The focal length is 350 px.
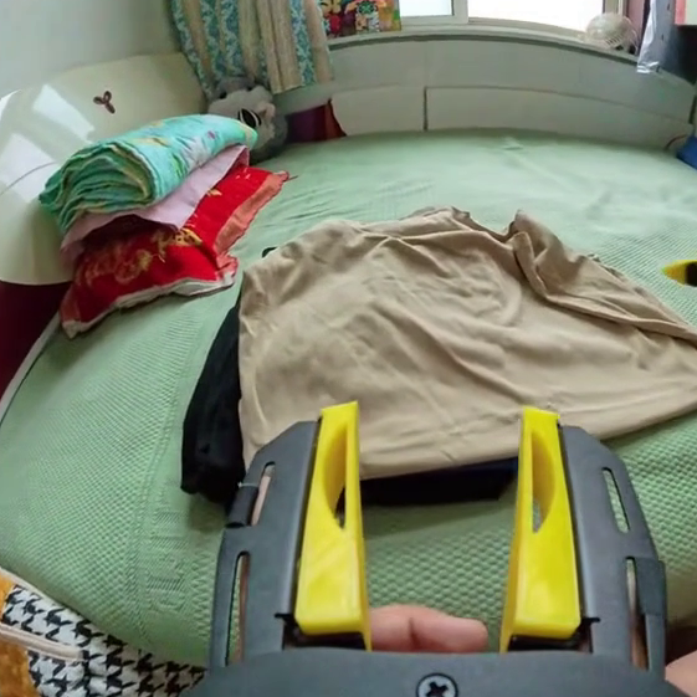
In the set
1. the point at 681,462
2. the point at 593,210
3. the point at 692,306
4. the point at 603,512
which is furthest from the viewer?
the point at 593,210

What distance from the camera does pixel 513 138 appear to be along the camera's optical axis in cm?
94.8

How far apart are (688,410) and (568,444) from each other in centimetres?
24.3

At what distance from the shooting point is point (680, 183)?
0.612 m

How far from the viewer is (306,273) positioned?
1.026 feet

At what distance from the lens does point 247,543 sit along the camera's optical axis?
0.239 ft

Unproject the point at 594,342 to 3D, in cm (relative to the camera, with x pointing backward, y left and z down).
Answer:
(-26.3, -21.7, -1.5)

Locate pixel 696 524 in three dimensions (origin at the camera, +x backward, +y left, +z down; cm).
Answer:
(-13.6, -23.8, 11.3)

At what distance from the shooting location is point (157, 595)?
0.199 metres

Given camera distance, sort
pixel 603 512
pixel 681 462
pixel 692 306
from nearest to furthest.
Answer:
pixel 603 512
pixel 681 462
pixel 692 306

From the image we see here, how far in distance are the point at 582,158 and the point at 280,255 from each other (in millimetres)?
907

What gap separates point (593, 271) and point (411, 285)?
20.7cm

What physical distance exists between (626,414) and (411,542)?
194 millimetres

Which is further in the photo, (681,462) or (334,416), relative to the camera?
(681,462)

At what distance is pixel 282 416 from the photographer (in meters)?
0.233

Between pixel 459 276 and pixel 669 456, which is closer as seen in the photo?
pixel 669 456

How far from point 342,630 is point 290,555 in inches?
0.81

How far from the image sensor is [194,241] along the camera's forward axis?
0.525 meters

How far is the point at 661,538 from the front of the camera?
0.142 meters

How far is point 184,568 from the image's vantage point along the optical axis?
0.687 ft

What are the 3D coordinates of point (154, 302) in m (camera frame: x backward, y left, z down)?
(-0.517, 0.300, -0.081)

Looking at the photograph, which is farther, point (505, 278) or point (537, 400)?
point (505, 278)

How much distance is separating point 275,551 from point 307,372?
0.587ft
